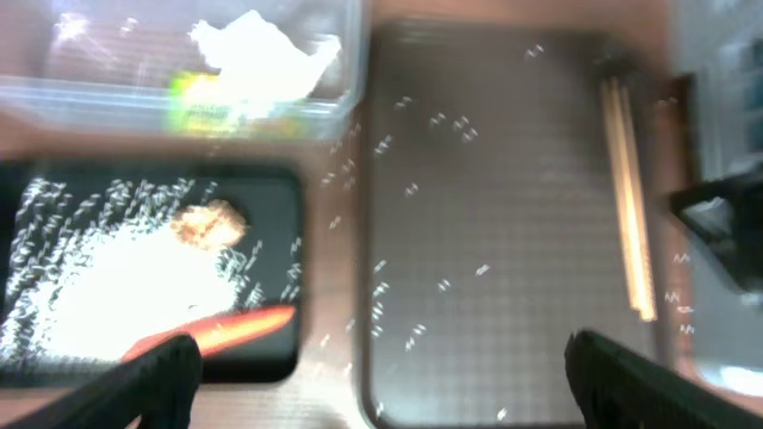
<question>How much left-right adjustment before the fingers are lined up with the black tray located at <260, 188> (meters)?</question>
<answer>0.118 m to the left</answer>
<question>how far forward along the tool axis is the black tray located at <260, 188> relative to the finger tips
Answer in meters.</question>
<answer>~0.271 m</answer>
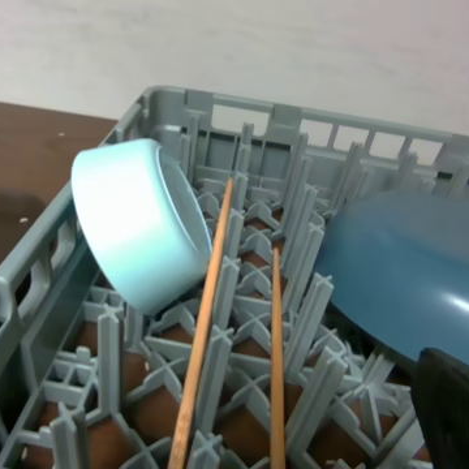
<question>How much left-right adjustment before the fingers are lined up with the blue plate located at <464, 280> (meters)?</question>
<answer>0.140 m to the right</answer>
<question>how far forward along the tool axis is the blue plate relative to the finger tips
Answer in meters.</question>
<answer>~0.121 m</answer>
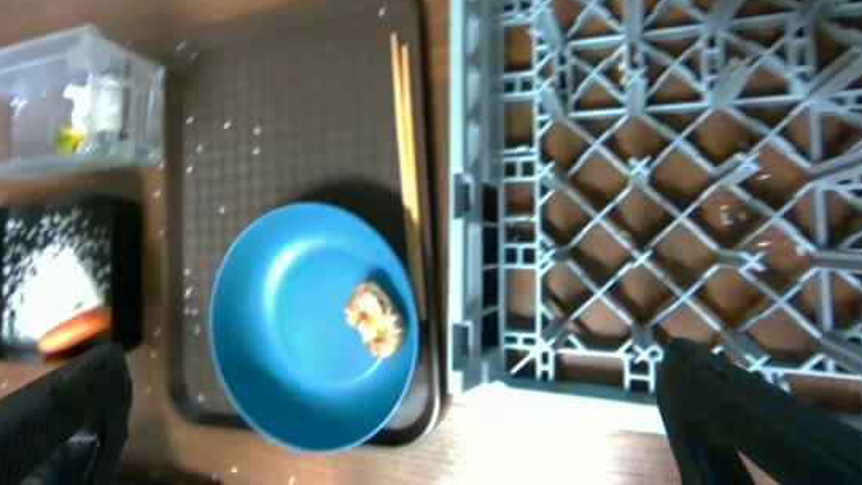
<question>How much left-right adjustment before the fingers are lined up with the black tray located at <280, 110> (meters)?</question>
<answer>0.119 m to the left</answer>
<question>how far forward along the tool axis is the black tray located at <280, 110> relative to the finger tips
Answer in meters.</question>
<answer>~0.427 m</answer>
